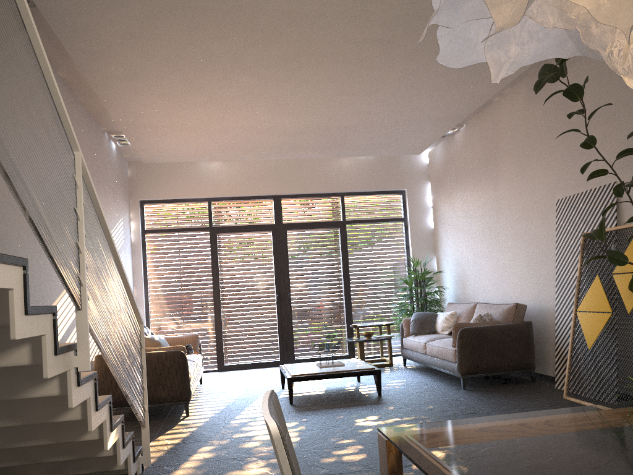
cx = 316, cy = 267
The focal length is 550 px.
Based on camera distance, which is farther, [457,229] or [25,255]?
[457,229]

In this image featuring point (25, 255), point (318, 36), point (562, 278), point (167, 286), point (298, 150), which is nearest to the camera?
point (25, 255)

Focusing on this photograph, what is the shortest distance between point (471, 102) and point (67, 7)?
15.3 ft

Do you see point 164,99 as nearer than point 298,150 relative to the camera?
Yes

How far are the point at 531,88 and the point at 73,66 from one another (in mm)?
4961

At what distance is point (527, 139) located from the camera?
6474 millimetres

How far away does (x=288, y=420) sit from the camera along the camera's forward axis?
515cm

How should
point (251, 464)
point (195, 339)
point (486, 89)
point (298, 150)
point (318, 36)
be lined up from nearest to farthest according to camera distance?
point (251, 464) → point (318, 36) → point (486, 89) → point (195, 339) → point (298, 150)

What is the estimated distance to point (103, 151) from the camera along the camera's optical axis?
7.26 m

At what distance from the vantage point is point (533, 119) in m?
6.32

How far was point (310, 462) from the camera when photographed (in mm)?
3824

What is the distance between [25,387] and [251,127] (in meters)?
5.37

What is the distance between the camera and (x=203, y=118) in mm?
6741

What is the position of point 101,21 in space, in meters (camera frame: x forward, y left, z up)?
(4.32, 1.70, 1.94)

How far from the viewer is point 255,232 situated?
937 centimetres

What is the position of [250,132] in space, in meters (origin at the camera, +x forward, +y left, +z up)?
(7.45, 0.90, 1.84)

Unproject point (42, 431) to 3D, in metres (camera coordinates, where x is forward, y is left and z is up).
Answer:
(2.96, 1.48, -0.88)

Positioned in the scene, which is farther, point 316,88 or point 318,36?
point 316,88

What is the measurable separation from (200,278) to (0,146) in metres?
7.61

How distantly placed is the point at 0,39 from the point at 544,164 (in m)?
5.70

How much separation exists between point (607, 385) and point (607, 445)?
3.78 meters

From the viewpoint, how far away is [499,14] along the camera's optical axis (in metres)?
1.08

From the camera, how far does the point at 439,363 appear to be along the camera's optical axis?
263 inches
